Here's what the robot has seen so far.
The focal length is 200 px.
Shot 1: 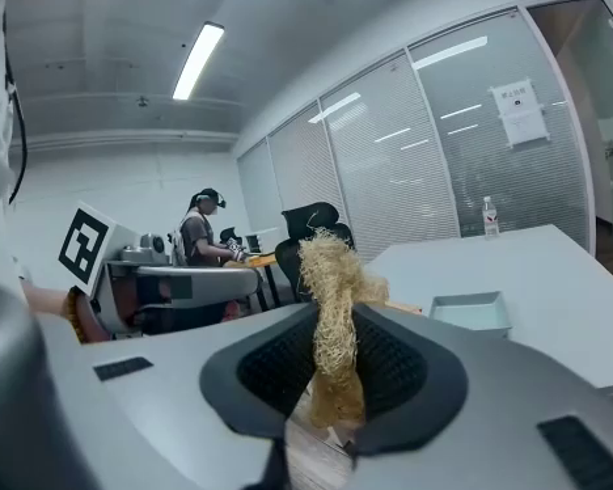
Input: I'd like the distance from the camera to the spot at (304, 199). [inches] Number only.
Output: 96.2
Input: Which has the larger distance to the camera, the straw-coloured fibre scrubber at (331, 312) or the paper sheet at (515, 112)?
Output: paper sheet
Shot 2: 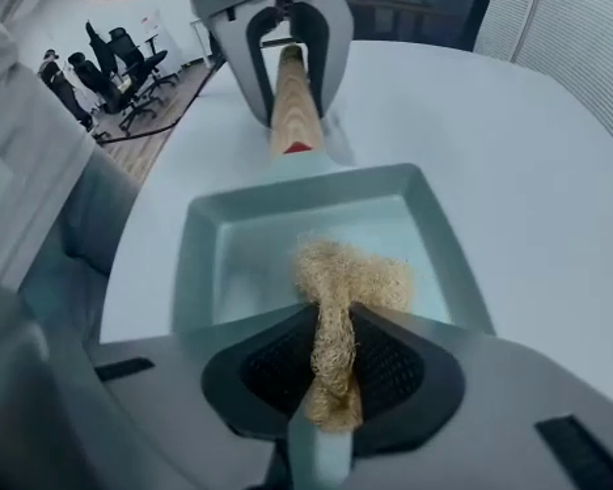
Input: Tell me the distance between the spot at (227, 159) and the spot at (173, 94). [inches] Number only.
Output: 128.1
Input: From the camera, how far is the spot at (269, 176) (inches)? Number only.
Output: 4.9
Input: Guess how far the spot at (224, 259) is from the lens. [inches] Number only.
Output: 5.7
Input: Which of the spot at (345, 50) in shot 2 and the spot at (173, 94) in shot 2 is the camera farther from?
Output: spot at (173, 94) in shot 2
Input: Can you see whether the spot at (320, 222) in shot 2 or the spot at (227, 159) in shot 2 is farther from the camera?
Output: spot at (227, 159) in shot 2
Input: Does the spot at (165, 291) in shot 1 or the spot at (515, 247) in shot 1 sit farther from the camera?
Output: spot at (515, 247) in shot 1
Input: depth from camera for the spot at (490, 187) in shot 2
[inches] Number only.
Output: 5.2
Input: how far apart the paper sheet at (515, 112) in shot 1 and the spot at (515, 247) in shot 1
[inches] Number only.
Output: 43.0
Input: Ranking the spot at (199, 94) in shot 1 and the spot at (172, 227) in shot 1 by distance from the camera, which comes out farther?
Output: spot at (172, 227) in shot 1
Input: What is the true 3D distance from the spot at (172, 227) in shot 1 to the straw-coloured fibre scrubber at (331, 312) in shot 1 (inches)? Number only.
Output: 138.6
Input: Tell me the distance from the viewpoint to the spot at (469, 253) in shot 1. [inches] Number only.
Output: 28.4
